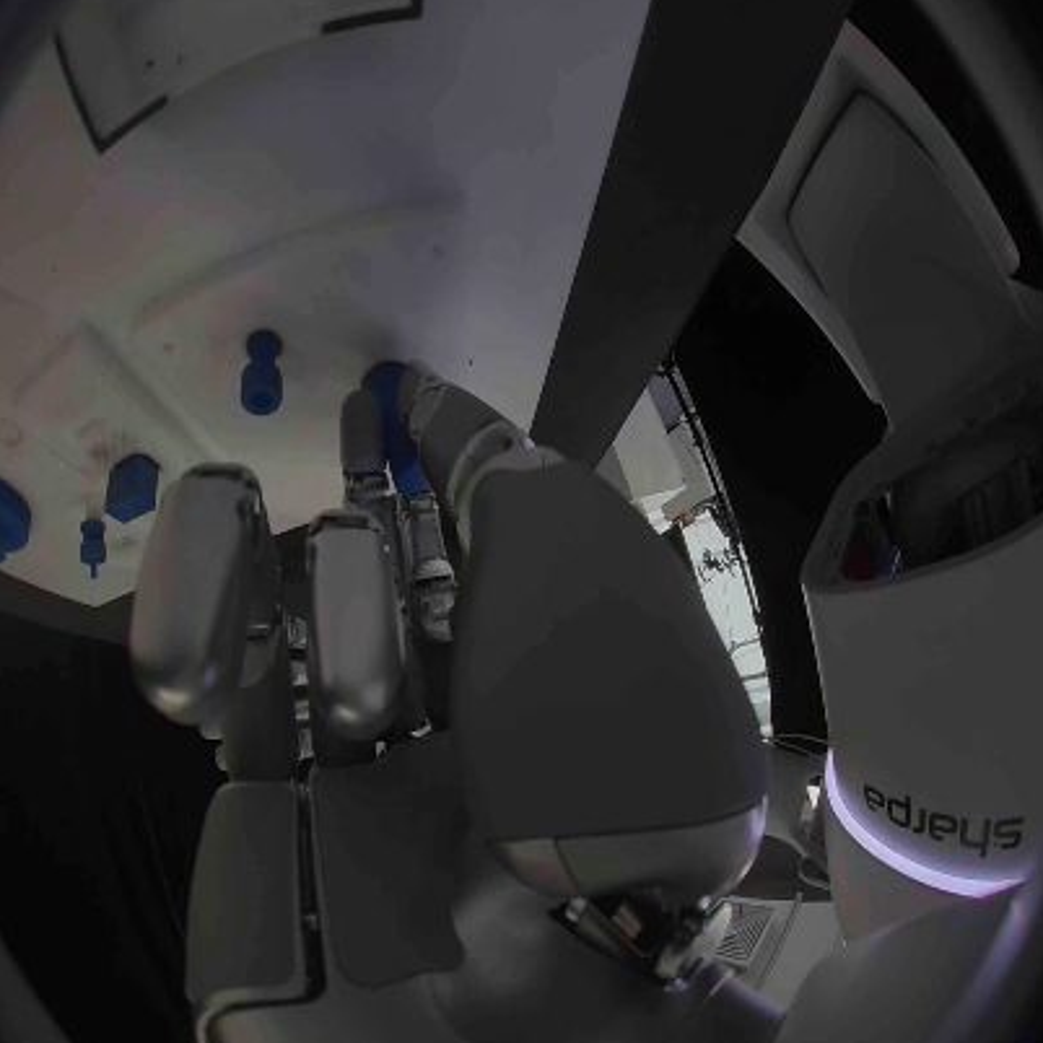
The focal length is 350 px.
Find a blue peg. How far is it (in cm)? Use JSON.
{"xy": [260, 367], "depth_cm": 8.9}
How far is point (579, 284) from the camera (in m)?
0.14
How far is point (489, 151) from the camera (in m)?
0.08
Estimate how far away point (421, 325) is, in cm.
12.1
